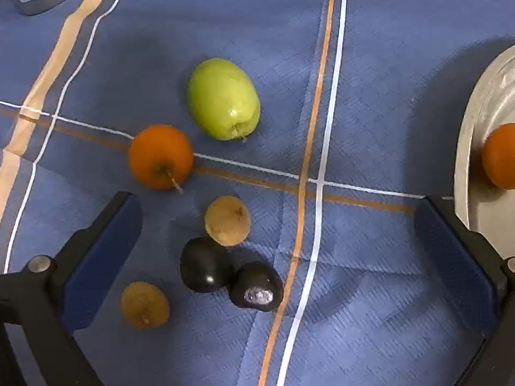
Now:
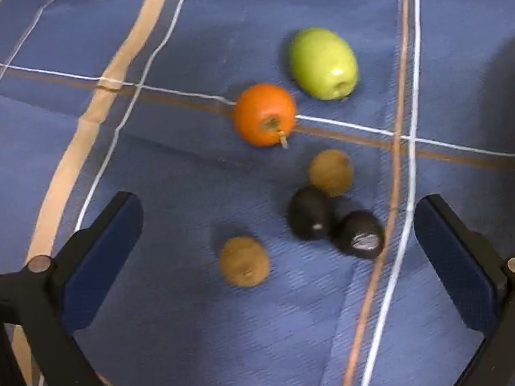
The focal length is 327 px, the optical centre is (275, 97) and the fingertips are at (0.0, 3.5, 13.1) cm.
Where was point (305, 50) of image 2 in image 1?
[203, 87]
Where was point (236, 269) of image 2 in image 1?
[136, 315]
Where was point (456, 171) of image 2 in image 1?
[369, 217]
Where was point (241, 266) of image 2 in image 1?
[140, 312]
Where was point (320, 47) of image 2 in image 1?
[218, 83]
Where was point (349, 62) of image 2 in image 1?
[249, 99]
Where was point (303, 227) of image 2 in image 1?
[194, 279]
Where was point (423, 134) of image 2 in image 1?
[334, 176]
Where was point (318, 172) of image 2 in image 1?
[211, 221]
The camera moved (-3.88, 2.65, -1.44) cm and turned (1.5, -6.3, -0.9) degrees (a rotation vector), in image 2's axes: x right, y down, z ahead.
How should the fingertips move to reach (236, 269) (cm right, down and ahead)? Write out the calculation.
Match in image 1: (136, 315)
Lens distortion: too large to triangulate
Depth ≈ 14.4 cm
Right of the camera ≈ -1.9 cm
Down from the camera ≈ 8.4 cm
Offset = (right, down, depth) - fingertips = (-1.9, 8.4, 14.4) - (0.0, 3.5, 13.1) = (-1.9, 4.9, 1.3) cm
Between the fingers? no
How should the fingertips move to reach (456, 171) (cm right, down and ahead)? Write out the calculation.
Match in image 1: (369, 217)
Lens distortion: large, but it has little effect on this depth
Corrected for the turn = (369, 217) rotated by (-1.5, 6.3, 0.9) degrees = (408, 234)
Disparity in y = 234 - 171 = 63 px
Pixels from centre = 234 - 97 = 137 px
Depth = (focal length × move down - pixels from centre × move ahead) / disparity = (327 × 2.65 - 137 × (-1.44)) / 63 = (866.55 - (-197.28)) / 63 = 1063.83 / 63 = 16.9 cm
Right of the camera ≈ 10.7 cm
Down from the camera ≈ 4.3 cm
Offset = (right, down, depth) - fingertips = (10.7, 4.3, 16.9) - (0.0, 3.5, 13.1) = (10.7, 0.8, 3.8) cm
Between the fingers? no
